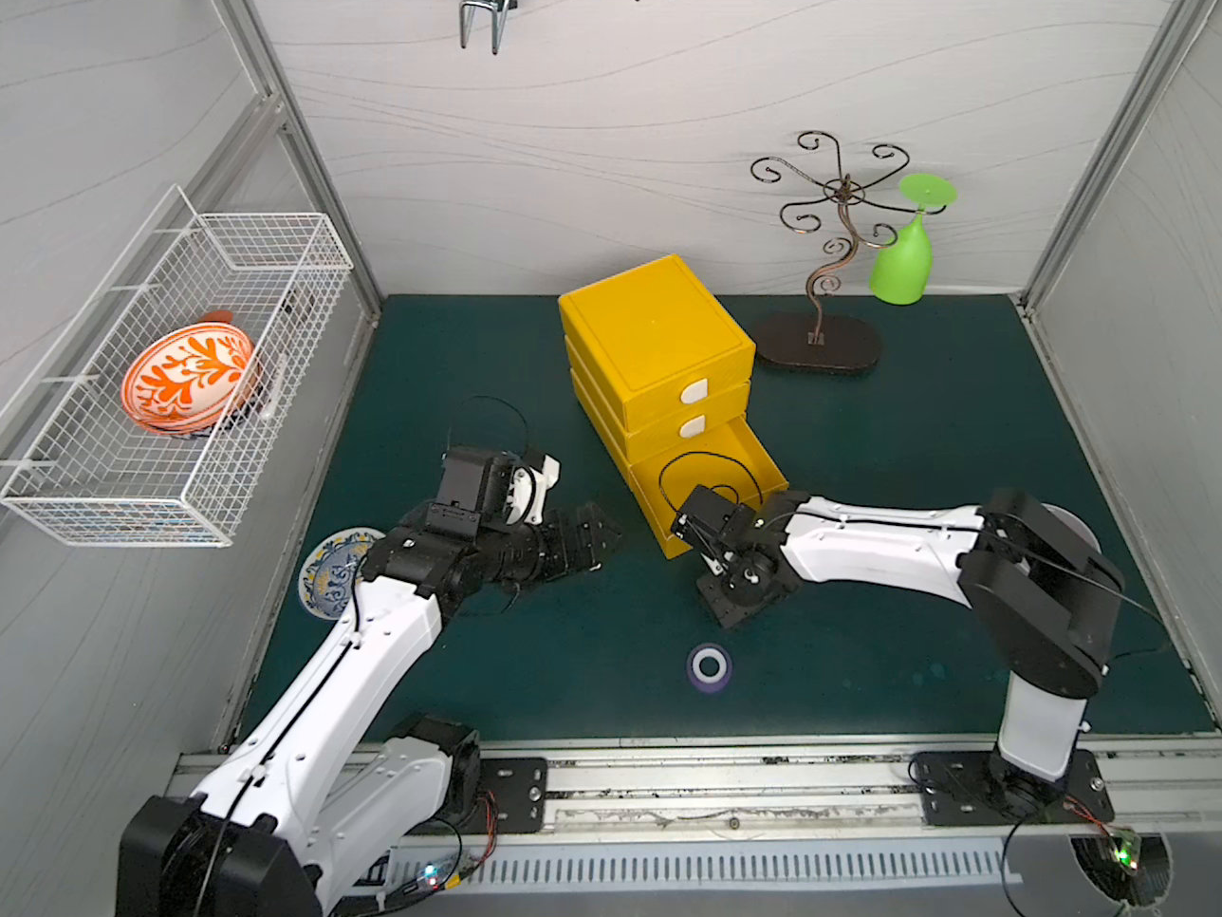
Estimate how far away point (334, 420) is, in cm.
114.1
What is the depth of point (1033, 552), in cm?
53.3
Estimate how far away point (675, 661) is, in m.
0.835
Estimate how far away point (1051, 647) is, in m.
0.466
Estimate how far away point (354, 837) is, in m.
0.506
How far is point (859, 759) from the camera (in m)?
0.782
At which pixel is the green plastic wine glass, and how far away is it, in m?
(899, 271), 0.976 m
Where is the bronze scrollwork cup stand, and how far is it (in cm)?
(810, 342), 115.8 cm
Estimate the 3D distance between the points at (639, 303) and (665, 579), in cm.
36.9
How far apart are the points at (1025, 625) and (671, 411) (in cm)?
49.5
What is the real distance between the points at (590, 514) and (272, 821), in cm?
36.5
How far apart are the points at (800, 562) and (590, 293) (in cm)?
48.0
